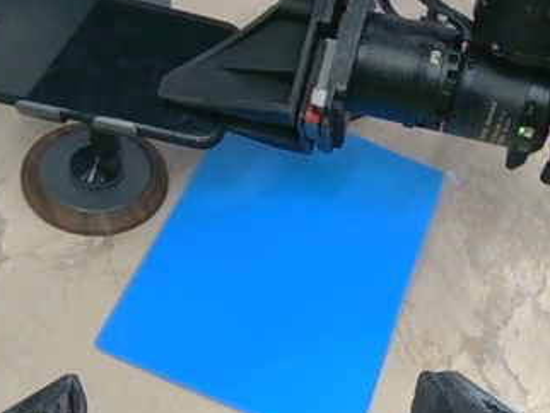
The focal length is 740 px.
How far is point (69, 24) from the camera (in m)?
0.41
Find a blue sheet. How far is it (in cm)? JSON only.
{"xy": [253, 314], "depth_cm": 45.1}
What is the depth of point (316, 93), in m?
0.38
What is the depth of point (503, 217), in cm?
54.7
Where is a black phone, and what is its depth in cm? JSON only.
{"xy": [72, 50], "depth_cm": 41.0}
